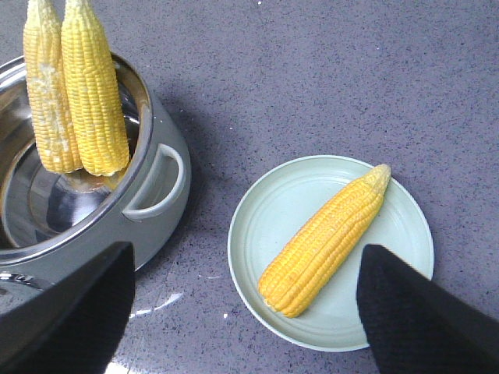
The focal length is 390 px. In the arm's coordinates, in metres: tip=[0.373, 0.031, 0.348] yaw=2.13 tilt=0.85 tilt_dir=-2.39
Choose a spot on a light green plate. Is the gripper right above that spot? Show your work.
Light green plate: pixel (284, 198)
Spot straight below the gripper: (303, 336)
Gap right in the image: about -0.013 m
Gap up in the image: about 0.141 m
Image right, in the arm's axes = (cos(yaw), sin(yaw)) = (cos(2.13), sin(2.13)) = (-0.531, 0.848)
Image up, in the arm's axes = (-sin(yaw), cos(yaw)) = (-0.848, -0.531)
Move = gap right * image right + gap up * image up = -0.013 * (-0.531, 0.848) + 0.141 * (-0.848, -0.531) = (-0.113, -0.086) m
New position = tip + move = (0.373, 0.031) + (-0.113, -0.086) = (0.260, -0.055) m
Length of the move = sqrt((-0.113)^2 + (-0.086)^2) = 0.142 m
Lined up (within 0.02 m)? 0.142 >= 0.02, so no
